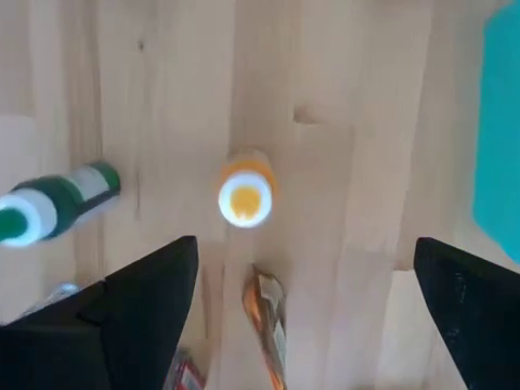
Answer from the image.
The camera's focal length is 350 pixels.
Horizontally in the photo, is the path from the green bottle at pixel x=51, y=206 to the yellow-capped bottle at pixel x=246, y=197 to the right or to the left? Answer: Right.
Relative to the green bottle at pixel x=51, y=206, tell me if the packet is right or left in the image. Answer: Right.
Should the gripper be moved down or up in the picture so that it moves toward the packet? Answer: Down.
